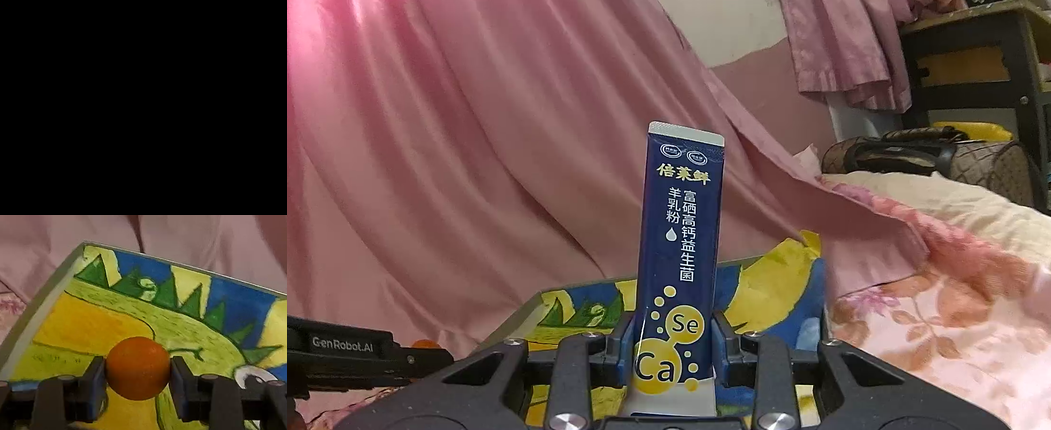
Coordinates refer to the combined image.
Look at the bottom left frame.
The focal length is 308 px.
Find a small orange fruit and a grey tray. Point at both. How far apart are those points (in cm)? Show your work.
Small orange fruit: at (138, 367), depth ~ 13.6 cm
Grey tray: at (24, 334), depth ~ 27.2 cm
Gap across the image ~ 10.6 cm
Depth gap = 27.2 - 13.6 = 13.6 cm
Distance = sqrt(gap across the image**2 + depth gap**2) = sqrt(10.6**2 + 13.6**2) = 17.2 cm
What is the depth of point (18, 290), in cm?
34.8
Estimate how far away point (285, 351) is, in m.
0.346
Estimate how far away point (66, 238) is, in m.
0.410
